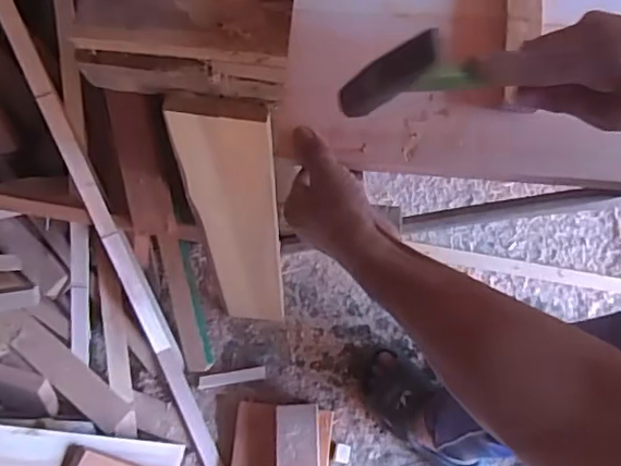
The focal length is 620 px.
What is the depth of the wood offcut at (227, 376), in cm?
117.6
